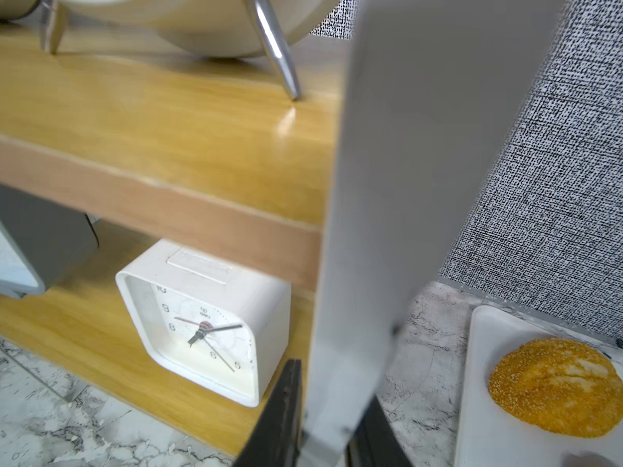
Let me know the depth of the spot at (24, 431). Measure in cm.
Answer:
30.1
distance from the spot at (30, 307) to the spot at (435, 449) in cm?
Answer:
41.4
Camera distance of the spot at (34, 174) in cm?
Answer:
6.3
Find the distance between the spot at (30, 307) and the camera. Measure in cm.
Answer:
22.8
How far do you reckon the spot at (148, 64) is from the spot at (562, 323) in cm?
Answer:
62.0
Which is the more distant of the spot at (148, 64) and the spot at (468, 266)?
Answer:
spot at (468, 266)
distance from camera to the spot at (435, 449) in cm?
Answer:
29.4
